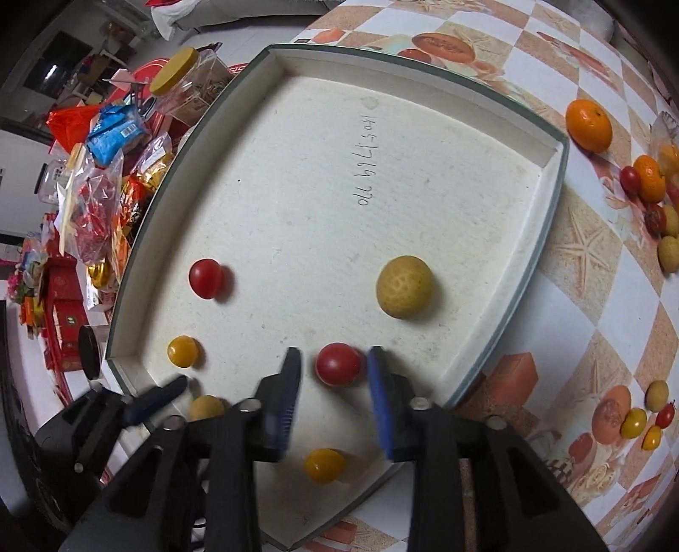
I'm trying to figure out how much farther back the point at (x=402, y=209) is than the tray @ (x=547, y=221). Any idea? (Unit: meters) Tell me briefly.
0.044 m farther.
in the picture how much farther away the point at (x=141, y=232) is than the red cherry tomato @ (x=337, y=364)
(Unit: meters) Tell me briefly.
Approximately 0.028 m.
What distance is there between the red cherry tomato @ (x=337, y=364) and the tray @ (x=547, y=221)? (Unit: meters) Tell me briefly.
About 0.118 m, straight-line.
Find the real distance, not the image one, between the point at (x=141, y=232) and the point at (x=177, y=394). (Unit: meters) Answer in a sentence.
The distance is about 0.115 m.
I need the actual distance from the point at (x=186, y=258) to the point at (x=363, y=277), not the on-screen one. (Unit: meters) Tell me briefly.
Roughly 0.128 m.
